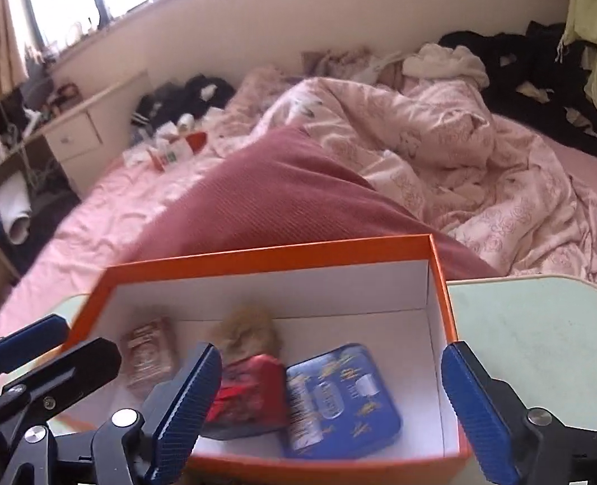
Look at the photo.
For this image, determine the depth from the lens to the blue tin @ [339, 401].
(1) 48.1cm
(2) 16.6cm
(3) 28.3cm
2
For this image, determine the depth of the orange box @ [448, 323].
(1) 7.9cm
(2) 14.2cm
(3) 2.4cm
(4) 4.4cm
2
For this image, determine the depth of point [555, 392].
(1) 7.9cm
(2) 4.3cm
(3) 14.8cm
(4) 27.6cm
3
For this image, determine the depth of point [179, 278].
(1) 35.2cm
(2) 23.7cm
2
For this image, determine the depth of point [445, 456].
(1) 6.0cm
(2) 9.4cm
2
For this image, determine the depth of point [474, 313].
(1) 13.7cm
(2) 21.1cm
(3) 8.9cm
2
